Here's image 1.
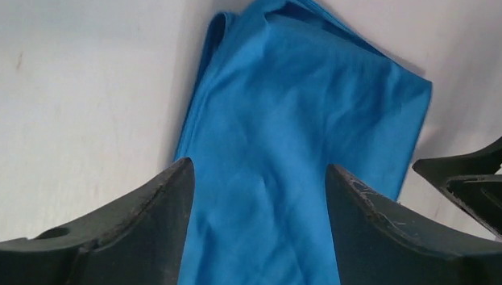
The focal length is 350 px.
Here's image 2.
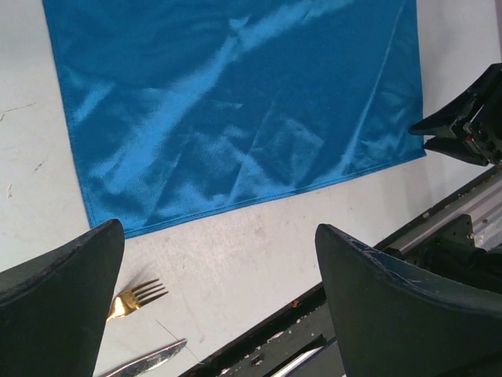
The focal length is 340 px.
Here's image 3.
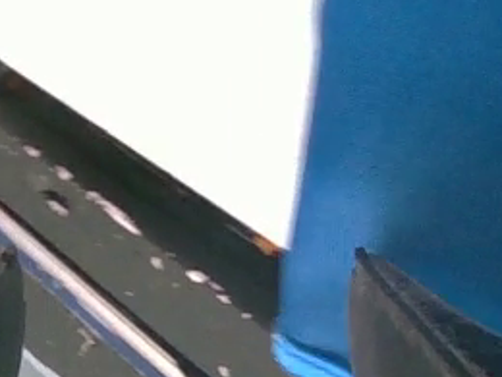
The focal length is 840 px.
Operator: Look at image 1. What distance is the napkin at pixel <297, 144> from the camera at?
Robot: 26.5 centimetres
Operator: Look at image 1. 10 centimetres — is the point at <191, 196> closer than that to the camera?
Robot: no
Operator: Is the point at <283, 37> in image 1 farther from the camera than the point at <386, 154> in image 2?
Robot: no
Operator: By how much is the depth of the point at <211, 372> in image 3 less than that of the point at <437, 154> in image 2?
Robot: 29.1 centimetres
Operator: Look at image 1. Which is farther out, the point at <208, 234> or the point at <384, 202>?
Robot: the point at <208, 234>
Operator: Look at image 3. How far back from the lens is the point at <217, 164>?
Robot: 21.4 centimetres
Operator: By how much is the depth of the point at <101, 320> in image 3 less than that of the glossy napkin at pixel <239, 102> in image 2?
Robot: 6.6 centimetres
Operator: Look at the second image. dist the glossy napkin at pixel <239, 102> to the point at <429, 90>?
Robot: 32.5 centimetres
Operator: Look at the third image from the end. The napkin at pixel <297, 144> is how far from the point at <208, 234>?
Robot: 9.2 centimetres
